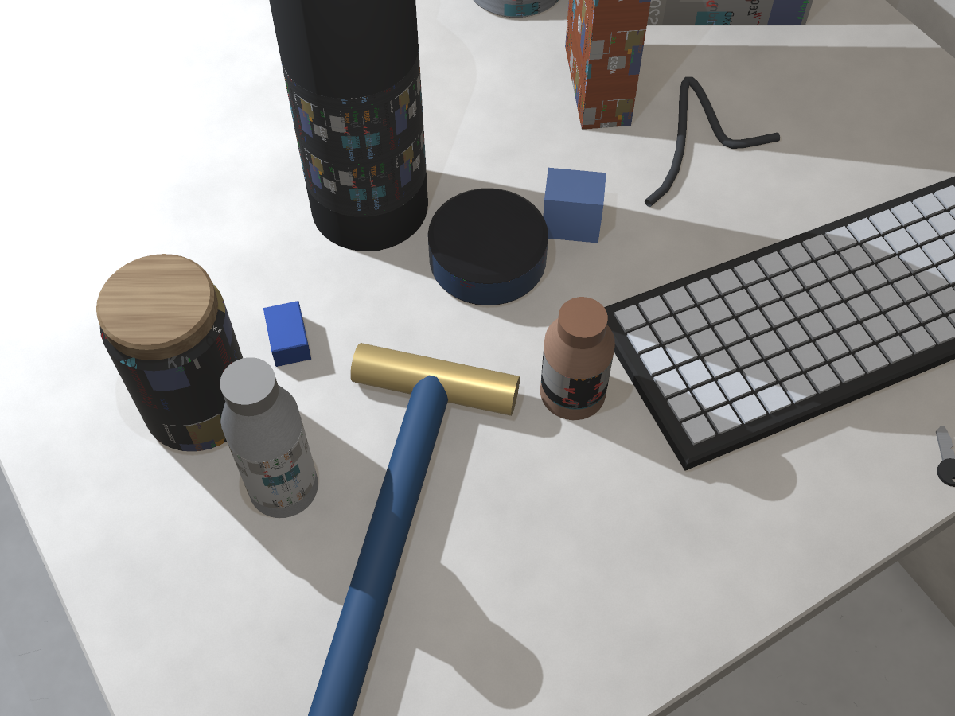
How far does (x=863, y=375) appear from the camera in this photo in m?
0.760

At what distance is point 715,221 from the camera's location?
0.848 m

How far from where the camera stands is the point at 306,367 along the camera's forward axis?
0.782 meters

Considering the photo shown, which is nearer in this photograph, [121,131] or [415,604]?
[415,604]

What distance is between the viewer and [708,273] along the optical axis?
806 mm

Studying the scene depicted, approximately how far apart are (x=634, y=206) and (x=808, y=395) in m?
0.201

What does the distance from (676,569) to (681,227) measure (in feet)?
0.886

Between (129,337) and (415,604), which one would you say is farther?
(415,604)

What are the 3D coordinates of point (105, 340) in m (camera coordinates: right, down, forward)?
(-0.217, -0.010, 0.664)

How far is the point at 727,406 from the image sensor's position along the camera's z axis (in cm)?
74.5

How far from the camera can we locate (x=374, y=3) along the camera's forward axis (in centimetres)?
64.8

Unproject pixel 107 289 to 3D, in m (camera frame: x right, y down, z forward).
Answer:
(-0.215, -0.040, 0.661)

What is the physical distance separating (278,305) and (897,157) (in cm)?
48.7

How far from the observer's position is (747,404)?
746 mm

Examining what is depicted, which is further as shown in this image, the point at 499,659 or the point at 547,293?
the point at 547,293

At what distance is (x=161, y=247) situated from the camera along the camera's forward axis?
837 mm

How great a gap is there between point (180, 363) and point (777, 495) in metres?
0.381
